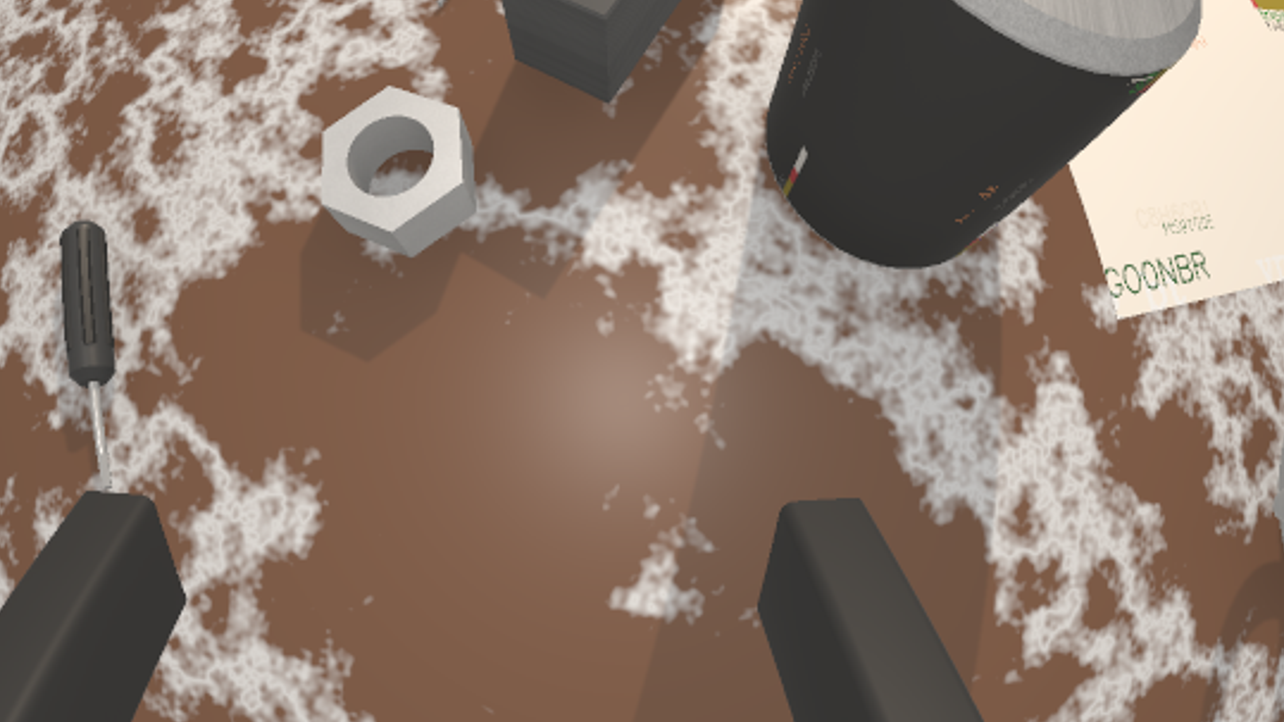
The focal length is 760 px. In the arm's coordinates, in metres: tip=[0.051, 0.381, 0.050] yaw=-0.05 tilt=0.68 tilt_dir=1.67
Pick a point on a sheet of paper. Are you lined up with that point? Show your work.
Sheet of paper: pixel (1235, 96)
Spot straight below the gripper: (523, 543)
Error right in the image: about 0.273 m
Error up in the image: about 0.141 m
Image right, in the arm's axes = (cos(yaw), sin(yaw)) = (cos(-0.05), sin(-0.05)) = (0.999, -0.050)
Image up, in the arm's axes = (-sin(yaw), cos(yaw)) = (0.050, 0.999)
Move = error right * image right + error up * image up = 0.273 * (0.999, -0.050) + 0.141 * (0.050, 0.999) = (0.280, 0.127) m
Goal = tip + move = (0.051, 0.381) + (0.280, 0.127) = (0.331, 0.508) m
Length of the move = sqrt(0.280^2 + 0.127^2) = 0.307 m
Lined up (within 0.02 m)? 0.307 >= 0.02, so no
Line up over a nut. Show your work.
Nut: pixel (382, 141)
Spot straight below the gripper: (523, 543)
Error right in the image: about -0.040 m
Error up in the image: about 0.110 m
Image right, in the arm's axes = (cos(yaw), sin(yaw)) = (cos(-0.05), sin(-0.05)) = (0.999, -0.050)
Image up, in the arm's axes = (-sin(yaw), cos(yaw)) = (0.050, 0.999)
Move = error right * image right + error up * image up = -0.040 * (0.999, -0.050) + 0.110 * (0.050, 0.999) = (-0.034, 0.112) m
Goal = tip + move = (0.051, 0.381) + (-0.034, 0.112) = (0.017, 0.493) m
Length of the move = sqrt((-0.034)^2 + 0.112^2) = 0.117 m
Lined up before moving (within 0.02 m)? 0.117 >= 0.02, so no
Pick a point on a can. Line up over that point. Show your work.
Can: pixel (970, 17)
Spot straight below the gripper: (523, 543)
Error right in the image: about 0.082 m
Error up in the image: about 0.078 m
Image right, in the arm's axes = (cos(yaw), sin(yaw)) = (cos(-0.05), sin(-0.05)) = (0.999, -0.050)
Image up, in the arm's axes = (-sin(yaw), cos(yaw)) = (0.050, 0.999)
Move = error right * image right + error up * image up = 0.082 * (0.999, -0.050) + 0.078 * (0.050, 0.999) = (0.086, 0.074) m
Goal = tip + move = (0.051, 0.381) + (0.086, 0.074) = (0.137, 0.455) m
Length of the move = sqrt(0.086^2 + 0.074^2) = 0.113 m
Lined up before moving (within 0.02 m)? 0.113 >= 0.02, so no
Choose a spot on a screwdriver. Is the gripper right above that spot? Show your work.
Screwdriver: pixel (89, 320)
Spot straight below the gripper: (523, 543)
Error right in the image: about -0.129 m
Error up in the image: about 0.060 m
Image right, in the arm's axes = (cos(yaw), sin(yaw)) = (cos(-0.05), sin(-0.05)) = (0.999, -0.050)
Image up, in the arm's axes = (-sin(yaw), cos(yaw)) = (0.050, 0.999)
Move = error right * image right + error up * image up = -0.129 * (0.999, -0.050) + 0.060 * (0.050, 0.999) = (-0.126, 0.066) m
Goal = tip + move = (0.051, 0.381) + (-0.126, 0.066) = (-0.075, 0.447) m
Length of the move = sqrt((-0.126)^2 + 0.066^2) = 0.142 m
Lined up (within 0.02 m)? 0.142 >= 0.02, so no
